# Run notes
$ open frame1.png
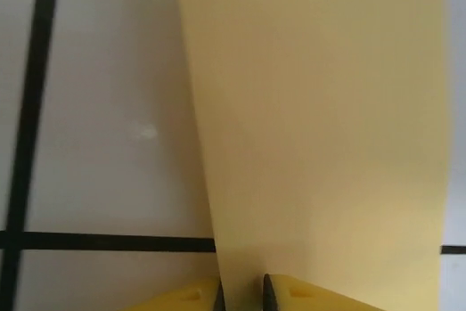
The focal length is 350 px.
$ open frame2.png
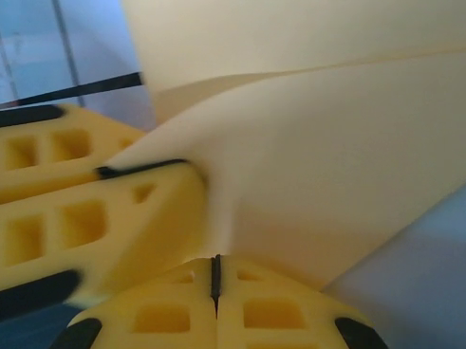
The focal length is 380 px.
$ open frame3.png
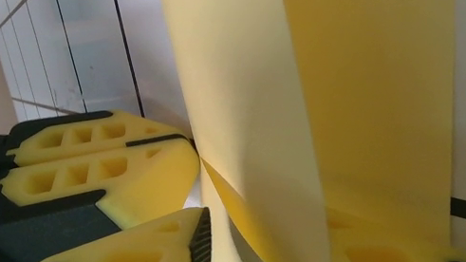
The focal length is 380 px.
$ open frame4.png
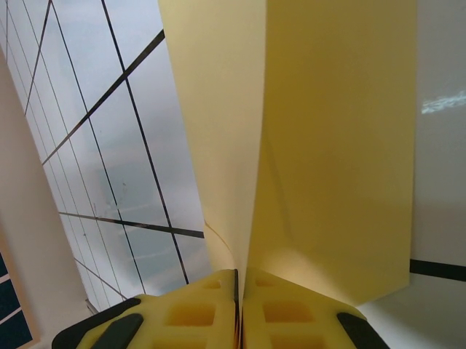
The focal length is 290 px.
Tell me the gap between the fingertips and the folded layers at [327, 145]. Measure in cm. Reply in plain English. roughly 5.1 centimeters
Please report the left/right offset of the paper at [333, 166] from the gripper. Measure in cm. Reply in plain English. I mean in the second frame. It comes to 2.1 centimeters to the right.
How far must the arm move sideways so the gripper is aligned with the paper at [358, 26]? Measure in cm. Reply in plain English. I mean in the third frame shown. It comes to 2.2 centimeters to the right.
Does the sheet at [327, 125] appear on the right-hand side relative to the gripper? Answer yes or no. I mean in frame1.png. yes
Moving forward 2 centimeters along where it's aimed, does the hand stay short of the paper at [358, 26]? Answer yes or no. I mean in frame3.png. no
